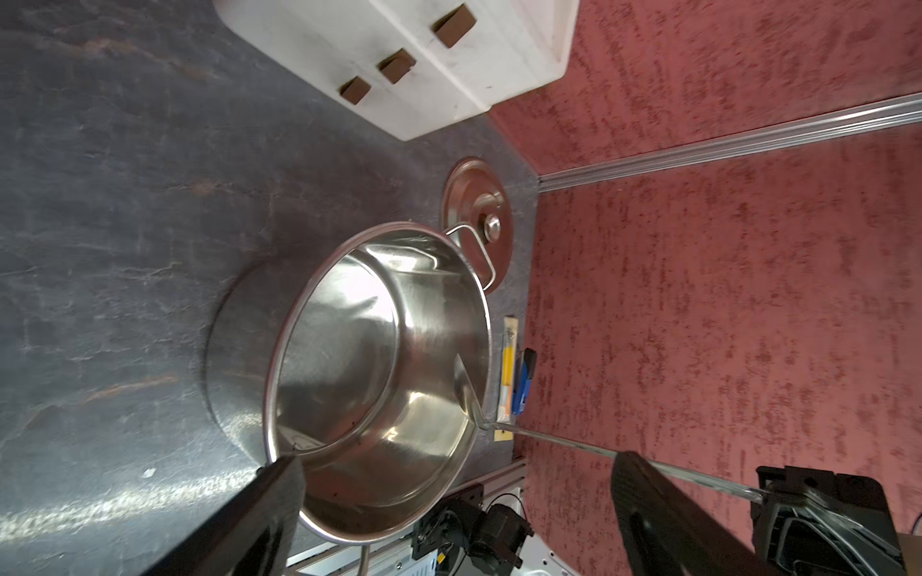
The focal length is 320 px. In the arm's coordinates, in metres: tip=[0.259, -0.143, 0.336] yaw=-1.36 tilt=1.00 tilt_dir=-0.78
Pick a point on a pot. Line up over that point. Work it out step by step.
Pot: at (334, 346)
Where the gripper would land: (172, 349)
Offset right in the picture ~ 0.162 m
Offset up in the picture ~ -0.019 m
Picture right, in the arm's axes = (cos(yaw), sin(yaw)) = (cos(-1.36), sin(-1.36)) = (0.209, -0.978)
Picture up, in the arm's axes = (-sin(yaw), cos(yaw)) = (0.978, 0.209)
Move = offset right * picture right + offset up * picture up = 0.162 * (0.209, -0.978) + (-0.019) * (0.978, 0.209) = (0.015, -0.162) m
Target = tip + move = (0.259, -0.143) + (0.015, -0.162) = (0.274, -0.305) m
Distance to move = sqrt(0.015**2 + (-0.162)**2) = 0.163 m
Lined up before the move (within 0.02 m)? 0.163 >= 0.02, so no
